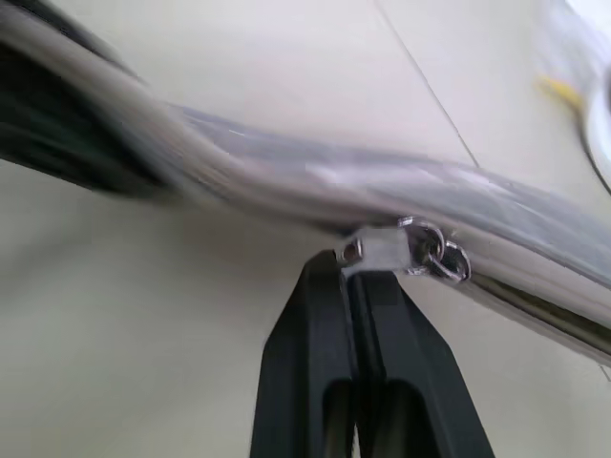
Which is closer to where the photo was taken from, the spot at x=420, y=109 or the spot at x=344, y=214? Answer: That would be the spot at x=344, y=214.
Check if the spot at x=352, y=335 is closer to camera than the spot at x=571, y=143. True or false? Answer: True.
Tell me how far into the scene the spot at x=401, y=258 sits, measured from the camera. Answer: I'd say 75mm.
Tell which is farther away: the spot at x=384, y=188 or the spot at x=385, y=349. Answer: The spot at x=384, y=188 lies farther out.
